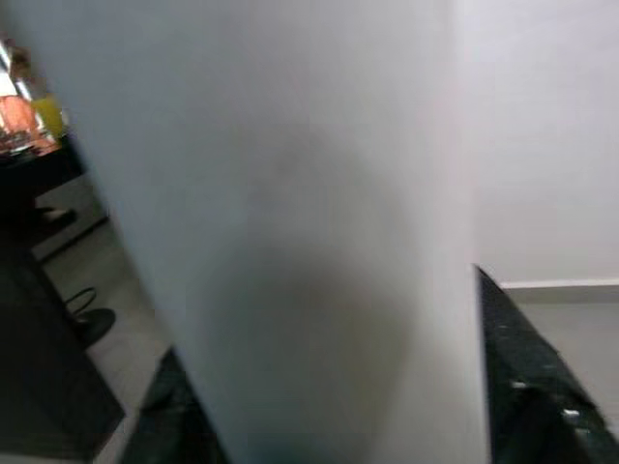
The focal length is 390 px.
Q: Depth to point column 541, row 342, please.
Options: 2.6 inches | 1.2 inches
A: 2.6 inches
Q: what is distance of point column 54, row 436 to the camera
Options: 68.6 inches | 145.7 inches | 32.3 inches
A: 32.3 inches
Q: How far is point column 16, row 267 from where the picture was taken?
Options: 57.6 inches | 17.9 inches | 32.1 inches | 10.0 inches
A: 32.1 inches
Q: what is distance between point column 16, row 267 and point column 171, row 119
Options: 38.1 inches | 16.4 inches | 25.0 inches
A: 38.1 inches
Q: Give me the depth of point column 308, row 40.
Options: 2.1 inches | 1.2 inches
A: 2.1 inches
Q: what is distance of point column 171, row 119 to the camera
Options: 3.9 inches | 2.2 inches
A: 2.2 inches
Q: How much distance separates the camera from point column 568, row 375?
Options: 4.9 inches | 0.6 inches | 2.4 inches | 1.2 inches
A: 2.4 inches
